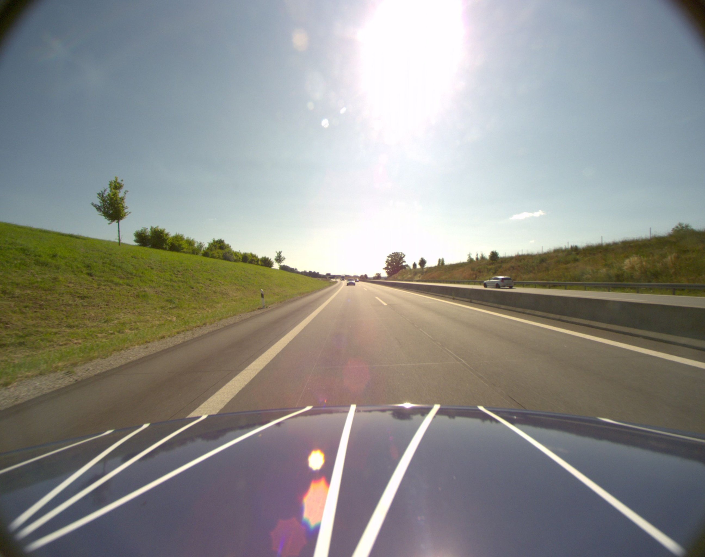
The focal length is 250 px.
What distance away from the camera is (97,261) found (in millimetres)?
12661

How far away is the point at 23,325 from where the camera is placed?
24.0 feet

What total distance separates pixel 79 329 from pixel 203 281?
10951 millimetres

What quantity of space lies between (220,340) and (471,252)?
199 feet

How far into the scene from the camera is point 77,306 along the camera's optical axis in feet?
30.1

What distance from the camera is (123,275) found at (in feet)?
41.7

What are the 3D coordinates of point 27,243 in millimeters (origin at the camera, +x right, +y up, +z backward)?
(-14709, 1704, -11146)

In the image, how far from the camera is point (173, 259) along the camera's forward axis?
66.3 ft

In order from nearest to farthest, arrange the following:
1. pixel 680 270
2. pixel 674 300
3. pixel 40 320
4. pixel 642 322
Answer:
1. pixel 642 322
2. pixel 40 320
3. pixel 674 300
4. pixel 680 270

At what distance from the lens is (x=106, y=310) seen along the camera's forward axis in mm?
9835

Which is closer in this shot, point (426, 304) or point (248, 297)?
point (426, 304)

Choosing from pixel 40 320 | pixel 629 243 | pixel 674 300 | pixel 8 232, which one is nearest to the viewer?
pixel 40 320

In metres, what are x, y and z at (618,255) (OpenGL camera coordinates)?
(28.76, 2.79, -26.93)

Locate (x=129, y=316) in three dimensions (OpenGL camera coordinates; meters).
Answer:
(-9.35, -1.48, -10.31)

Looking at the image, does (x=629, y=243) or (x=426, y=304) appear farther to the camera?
(x=629, y=243)

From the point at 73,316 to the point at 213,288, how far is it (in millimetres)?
10108

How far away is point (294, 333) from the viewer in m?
8.01

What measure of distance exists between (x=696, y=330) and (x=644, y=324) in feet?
2.76

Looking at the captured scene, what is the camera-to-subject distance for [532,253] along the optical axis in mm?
43818

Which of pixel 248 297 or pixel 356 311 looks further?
pixel 248 297

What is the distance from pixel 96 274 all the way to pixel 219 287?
8.64 m

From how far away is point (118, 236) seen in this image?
18938 millimetres

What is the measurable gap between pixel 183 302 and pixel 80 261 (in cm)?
451
